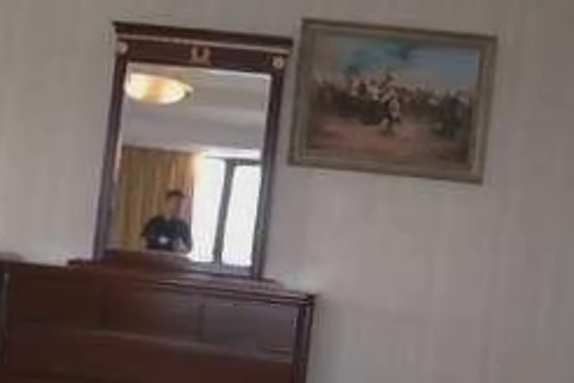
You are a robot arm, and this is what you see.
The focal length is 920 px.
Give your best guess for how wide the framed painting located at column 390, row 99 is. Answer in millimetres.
765

